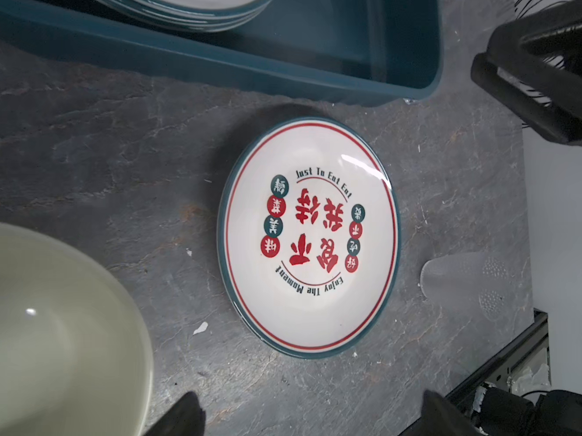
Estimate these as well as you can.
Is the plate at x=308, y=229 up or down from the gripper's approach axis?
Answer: down
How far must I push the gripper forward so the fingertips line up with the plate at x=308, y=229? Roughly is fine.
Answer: 0.19 metres
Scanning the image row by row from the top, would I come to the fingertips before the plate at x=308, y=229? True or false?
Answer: false
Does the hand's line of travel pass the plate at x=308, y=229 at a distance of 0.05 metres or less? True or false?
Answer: true
